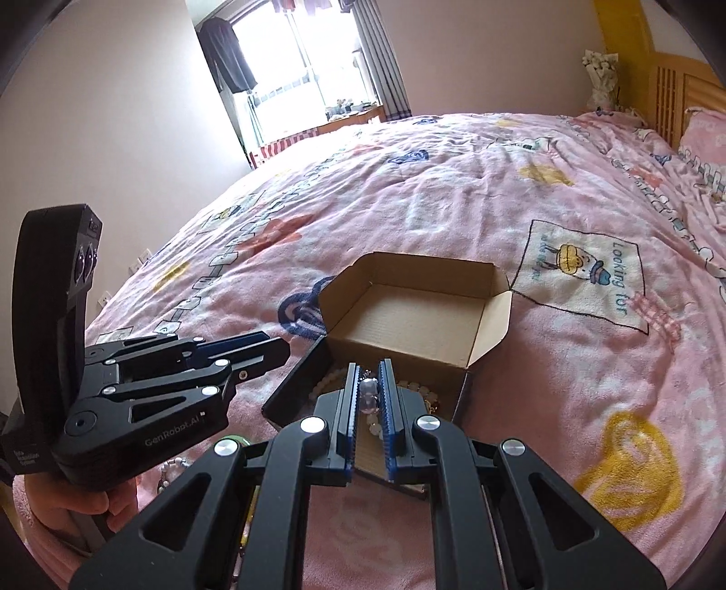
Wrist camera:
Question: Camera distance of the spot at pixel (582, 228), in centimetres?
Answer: It's about 31.5 centimetres away.

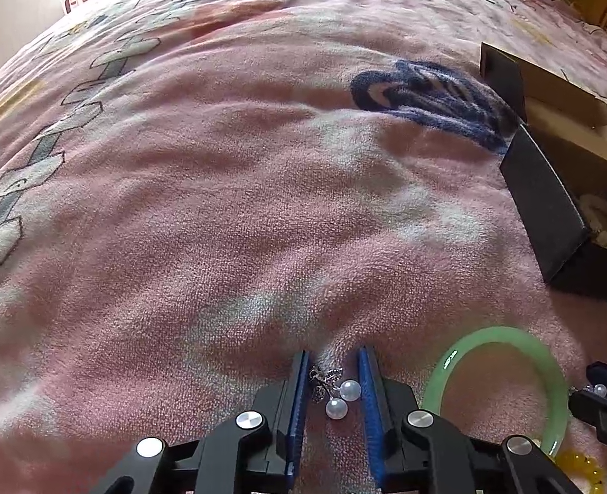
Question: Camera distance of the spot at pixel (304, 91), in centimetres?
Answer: It's about 20.9 centimetres away.

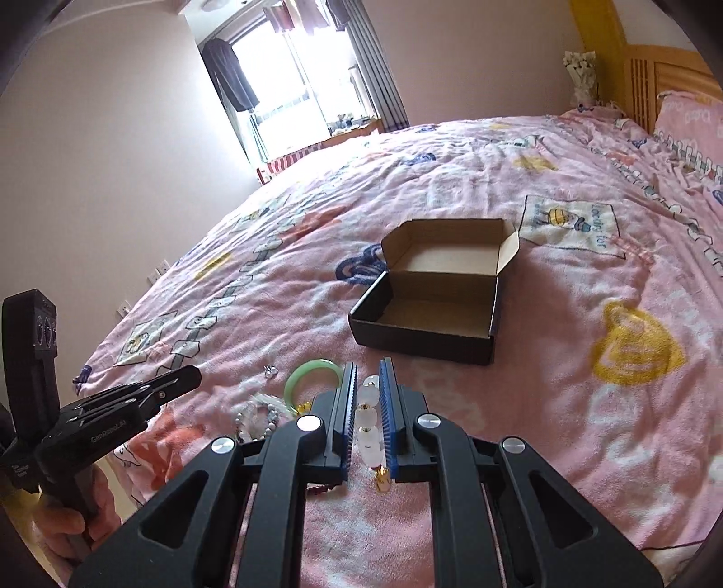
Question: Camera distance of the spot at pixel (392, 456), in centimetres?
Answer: It's about 6.9 centimetres away.

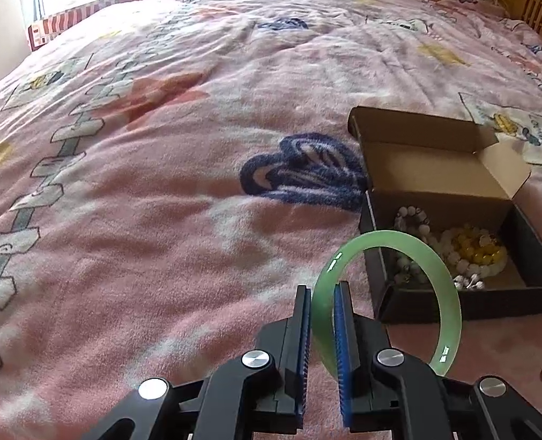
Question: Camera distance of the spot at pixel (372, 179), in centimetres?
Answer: It's about 26.3 centimetres away.

